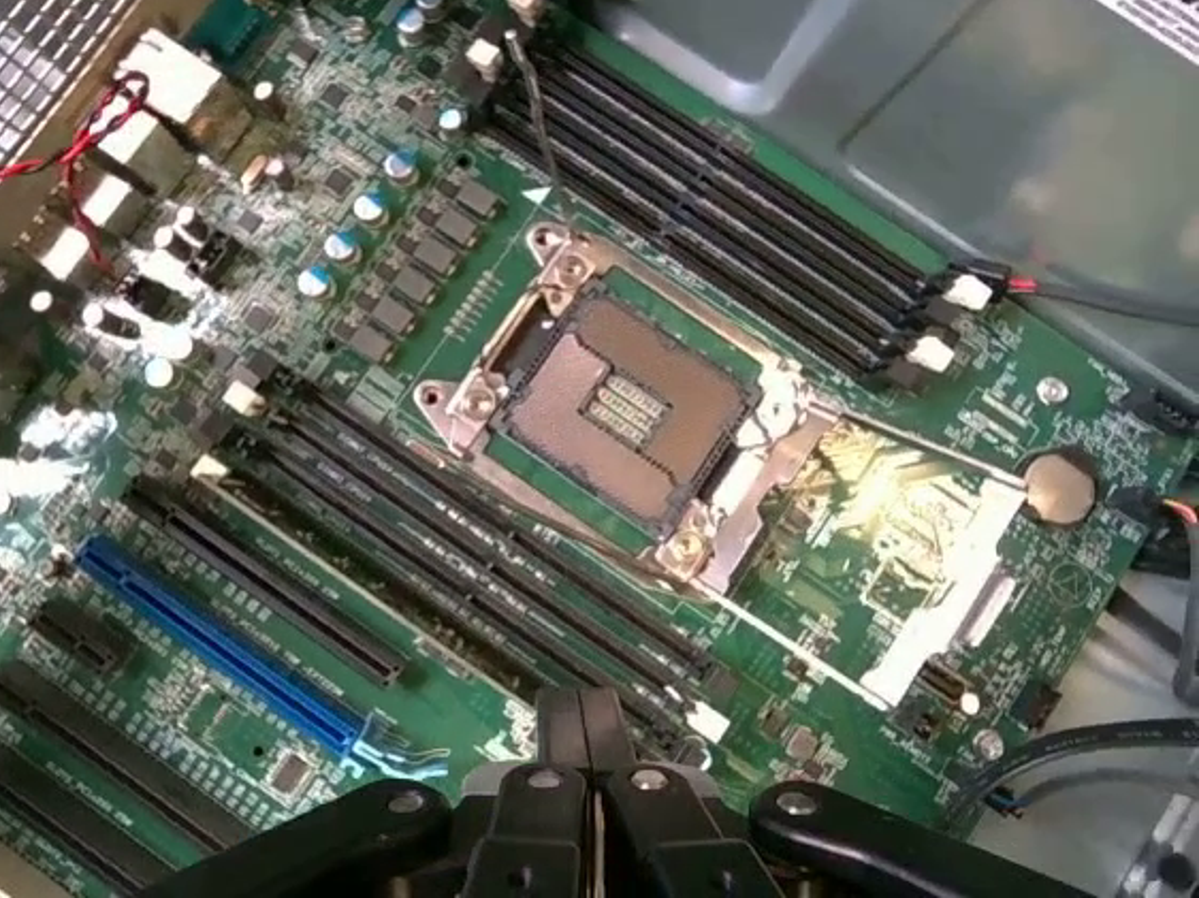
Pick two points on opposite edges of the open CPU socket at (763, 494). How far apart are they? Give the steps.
Physical size: about 14.0 cm
Edges: (494, 335), (988, 627)
Size in pixels = sqrt((988 - 494)^2 + (627 - 335)^2) = 574 px
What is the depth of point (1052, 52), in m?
0.163
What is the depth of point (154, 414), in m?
0.238
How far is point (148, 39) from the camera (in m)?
0.218
